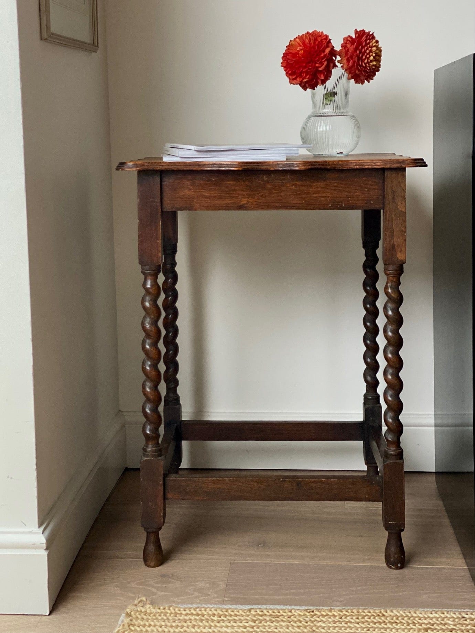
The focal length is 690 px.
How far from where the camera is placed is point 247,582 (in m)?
1.32

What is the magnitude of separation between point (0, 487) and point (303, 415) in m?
0.87

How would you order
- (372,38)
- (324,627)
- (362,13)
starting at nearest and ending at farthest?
(324,627) < (372,38) < (362,13)

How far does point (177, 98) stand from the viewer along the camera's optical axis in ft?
5.83

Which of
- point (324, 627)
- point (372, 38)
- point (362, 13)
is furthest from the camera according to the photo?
point (362, 13)

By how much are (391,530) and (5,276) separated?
2.88 ft

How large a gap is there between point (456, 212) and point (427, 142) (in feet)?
1.19

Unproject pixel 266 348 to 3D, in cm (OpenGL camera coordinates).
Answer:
(8, -9, -185)

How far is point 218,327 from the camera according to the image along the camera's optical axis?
185cm

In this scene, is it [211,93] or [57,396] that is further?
[211,93]

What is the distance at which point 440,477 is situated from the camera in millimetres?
1701

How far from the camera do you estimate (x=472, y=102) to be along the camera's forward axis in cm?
123

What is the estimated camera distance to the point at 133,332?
1875mm

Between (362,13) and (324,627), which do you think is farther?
(362,13)

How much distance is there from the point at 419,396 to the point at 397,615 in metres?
0.74

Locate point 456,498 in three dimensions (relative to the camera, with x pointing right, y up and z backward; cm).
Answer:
(47, -39, -149)

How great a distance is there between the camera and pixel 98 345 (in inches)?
66.2

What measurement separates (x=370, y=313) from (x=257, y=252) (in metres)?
0.35

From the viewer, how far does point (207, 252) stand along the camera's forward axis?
5.99 ft

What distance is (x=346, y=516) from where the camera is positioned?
161 cm

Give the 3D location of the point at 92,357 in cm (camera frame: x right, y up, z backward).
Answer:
(-34, -10, -162)

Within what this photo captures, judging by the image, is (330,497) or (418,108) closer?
(330,497)

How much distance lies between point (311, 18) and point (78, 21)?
583 millimetres
